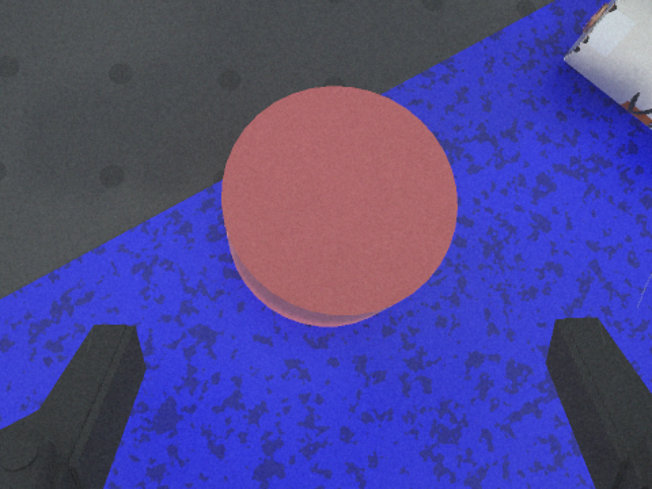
Work out whether the cylinder at (337,205) or the spot at pixel (505,419) is the more distant one.
Answer: the spot at pixel (505,419)
Is the spot at pixel (368,251) farther from the camera than the spot at pixel (125,22), or is it the other way around?
Answer: That would be the spot at pixel (125,22).
What's the camera depth reading for the spot at pixel (213,165)?
Answer: I'd say 0.162 m.
how far between the cylinder at (337,205) and the spot at pixel (257,61)
Answer: They're about 0.059 m apart.
Judging from the image, how far is the spot at pixel (213,165) from the spot at pixel (368,251)?
Answer: Roughly 0.054 m in a straight line.
Any idea how far the spot at pixel (68,109) is from the spot at pixel (505,419)?
Answer: The distance is about 0.137 m.
